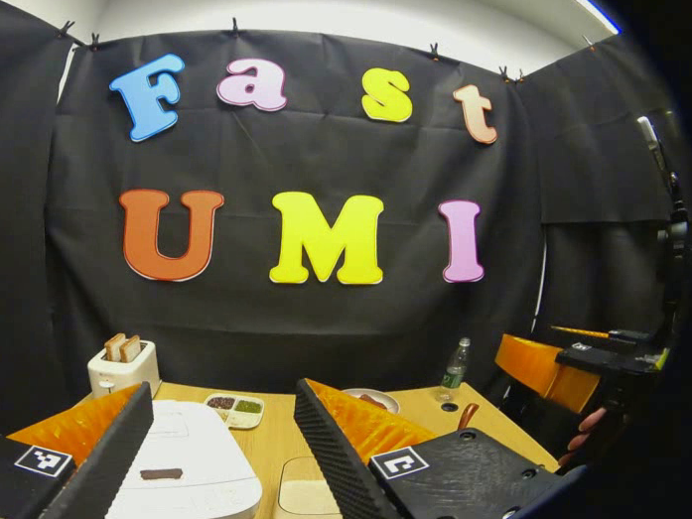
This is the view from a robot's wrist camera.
camera range to the spot at pixel (115, 249) ... 28.8 inches
camera range to the spot at pixel (377, 314) ... 37.5 inches
the spot at pixel (279, 326) depth ... 34.5 inches
